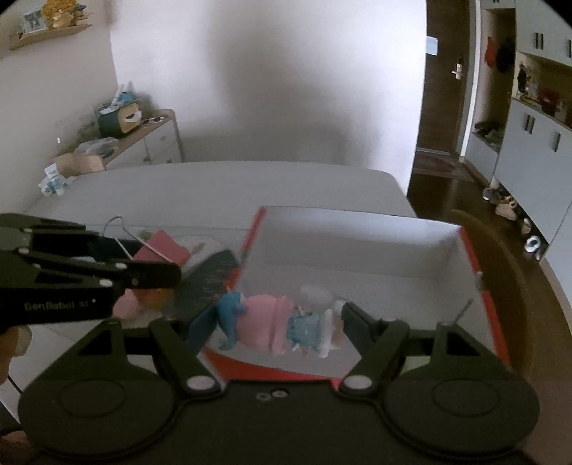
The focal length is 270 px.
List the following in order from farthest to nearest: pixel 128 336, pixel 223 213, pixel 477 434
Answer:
pixel 223 213
pixel 128 336
pixel 477 434

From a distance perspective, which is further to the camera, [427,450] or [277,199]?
[277,199]

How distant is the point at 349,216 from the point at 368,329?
242 millimetres

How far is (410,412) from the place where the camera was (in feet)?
0.141

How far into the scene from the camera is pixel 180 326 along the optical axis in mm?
95

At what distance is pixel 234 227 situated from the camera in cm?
49.1

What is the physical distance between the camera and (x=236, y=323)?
0.121 m

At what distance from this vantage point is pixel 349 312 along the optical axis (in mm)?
116

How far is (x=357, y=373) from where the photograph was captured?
0.204 feet

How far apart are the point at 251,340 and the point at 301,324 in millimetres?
25

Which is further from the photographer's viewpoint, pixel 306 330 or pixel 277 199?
pixel 277 199

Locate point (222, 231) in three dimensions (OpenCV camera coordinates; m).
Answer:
(-0.128, -0.033, 0.484)

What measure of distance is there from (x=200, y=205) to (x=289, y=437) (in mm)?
571

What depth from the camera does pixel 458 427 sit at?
0.036 m

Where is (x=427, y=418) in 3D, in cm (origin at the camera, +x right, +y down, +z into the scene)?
(2.8, 3.4, 4.0)

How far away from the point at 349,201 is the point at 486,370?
1.728 feet

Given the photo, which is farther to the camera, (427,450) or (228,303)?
(228,303)

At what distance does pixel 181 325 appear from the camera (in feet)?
0.316

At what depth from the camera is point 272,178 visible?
2.109ft

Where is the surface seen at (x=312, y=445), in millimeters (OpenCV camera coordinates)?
(4, 35, 38)

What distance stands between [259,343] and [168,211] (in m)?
0.515

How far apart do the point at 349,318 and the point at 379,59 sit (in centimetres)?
114.8

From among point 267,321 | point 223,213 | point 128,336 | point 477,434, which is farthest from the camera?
point 223,213
